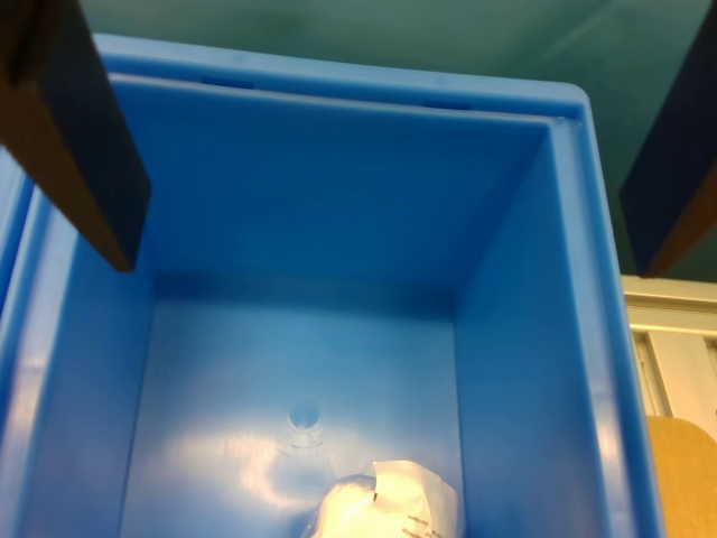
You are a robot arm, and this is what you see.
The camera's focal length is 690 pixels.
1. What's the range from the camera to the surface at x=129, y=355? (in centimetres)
Approximately 25.2cm
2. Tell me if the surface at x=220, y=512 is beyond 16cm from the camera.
Yes
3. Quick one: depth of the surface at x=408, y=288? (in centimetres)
Approximately 31.5cm
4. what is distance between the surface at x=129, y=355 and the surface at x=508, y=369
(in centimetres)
Approximately 13.5cm
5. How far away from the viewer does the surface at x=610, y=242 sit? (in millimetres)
Approximately 192mm
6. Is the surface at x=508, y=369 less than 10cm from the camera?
No
